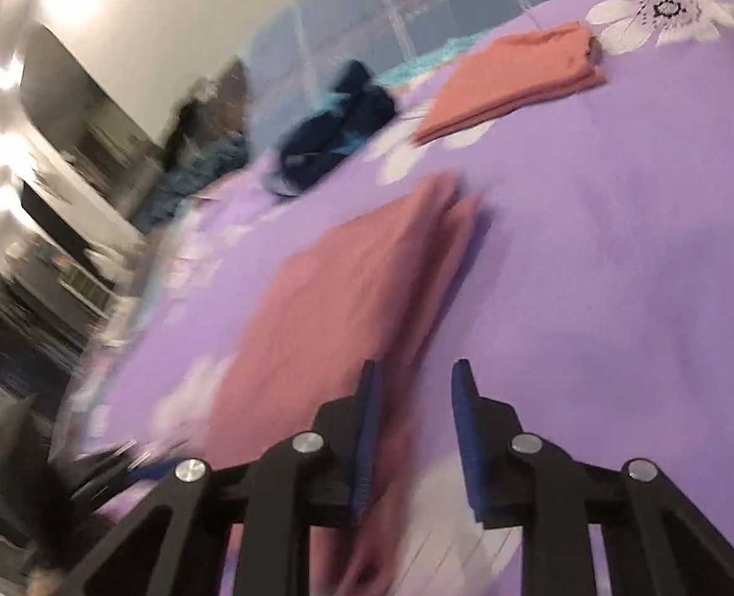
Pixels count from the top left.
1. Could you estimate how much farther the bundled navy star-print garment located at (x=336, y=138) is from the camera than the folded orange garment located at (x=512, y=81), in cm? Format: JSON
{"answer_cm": 19.5}
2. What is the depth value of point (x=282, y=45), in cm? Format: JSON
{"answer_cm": 102.9}
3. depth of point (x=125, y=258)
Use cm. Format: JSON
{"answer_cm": 303.5}
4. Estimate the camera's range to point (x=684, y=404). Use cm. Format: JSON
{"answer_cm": 9.4}
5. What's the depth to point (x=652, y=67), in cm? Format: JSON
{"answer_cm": 20.5}
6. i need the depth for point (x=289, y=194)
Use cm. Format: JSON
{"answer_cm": 70.8}
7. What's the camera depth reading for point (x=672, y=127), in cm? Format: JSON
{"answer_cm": 15.1}
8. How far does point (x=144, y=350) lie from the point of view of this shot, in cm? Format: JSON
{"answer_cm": 71.9}
